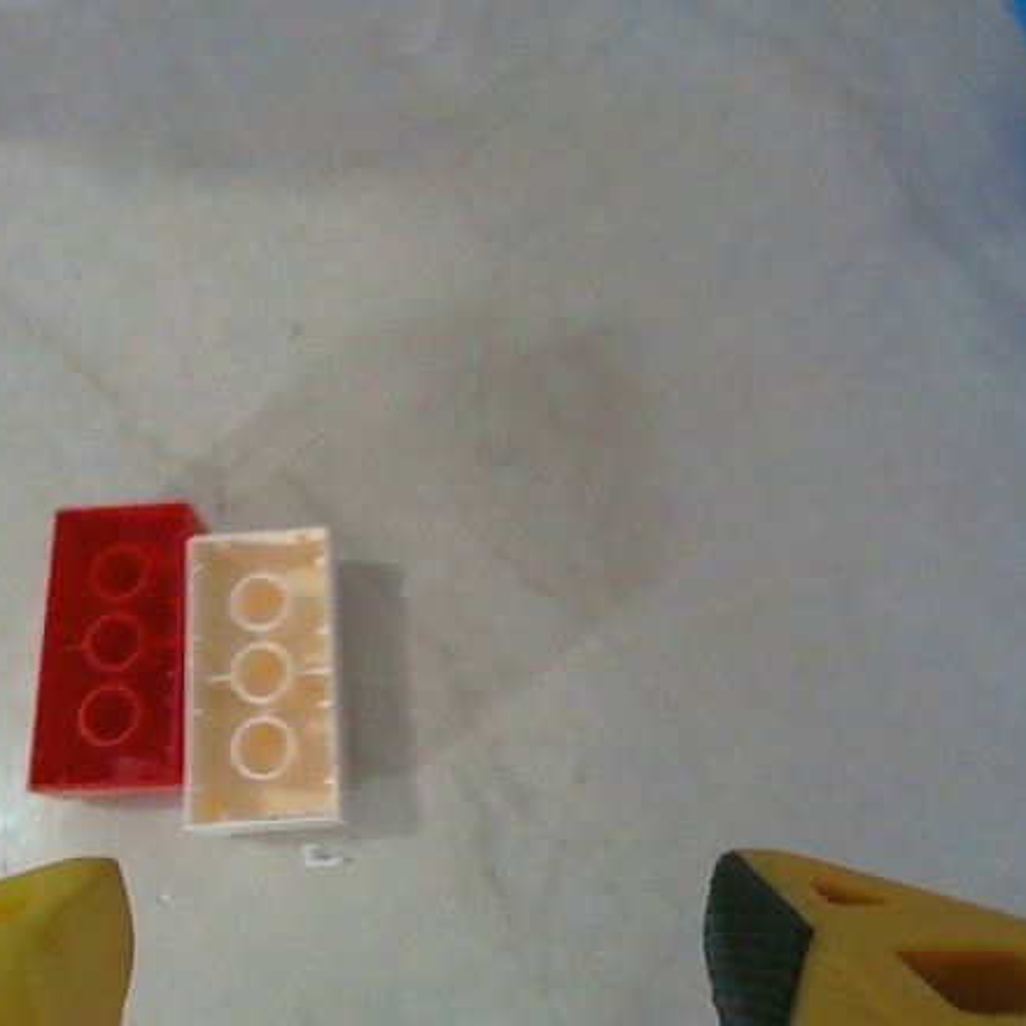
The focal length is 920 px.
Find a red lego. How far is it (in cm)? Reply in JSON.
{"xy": [108, 717], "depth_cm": 19.5}
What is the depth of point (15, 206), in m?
0.27
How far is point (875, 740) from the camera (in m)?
0.20
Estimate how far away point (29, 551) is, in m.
0.23
